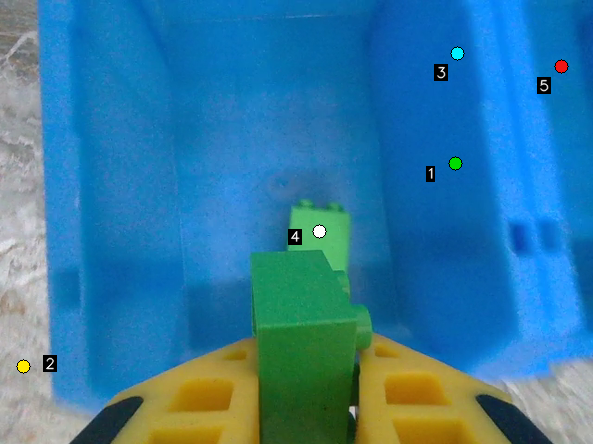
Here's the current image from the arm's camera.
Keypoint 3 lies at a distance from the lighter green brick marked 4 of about 10.0 centimeters.
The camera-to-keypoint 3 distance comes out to 13.3 centimeters.
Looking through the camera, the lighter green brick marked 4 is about 19.0 centimeters away.
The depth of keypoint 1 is 14.2 centimeters.
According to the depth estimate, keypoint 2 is 20.5 centimeters from the camera.
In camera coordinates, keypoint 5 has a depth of 24.7 centimeters.
